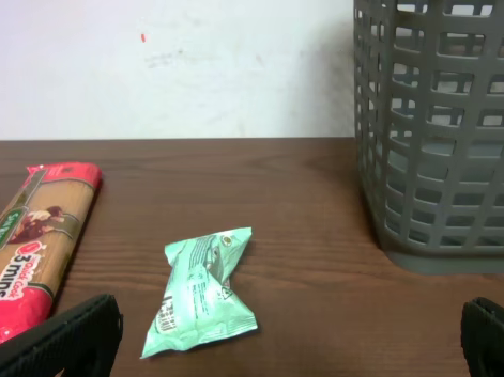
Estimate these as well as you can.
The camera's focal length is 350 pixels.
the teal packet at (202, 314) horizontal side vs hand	left
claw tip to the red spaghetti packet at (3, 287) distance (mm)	295
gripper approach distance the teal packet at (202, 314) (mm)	116
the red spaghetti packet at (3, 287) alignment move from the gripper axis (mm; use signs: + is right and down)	(-231, 118)
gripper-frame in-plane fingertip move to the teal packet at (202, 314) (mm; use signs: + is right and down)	(-64, 118)
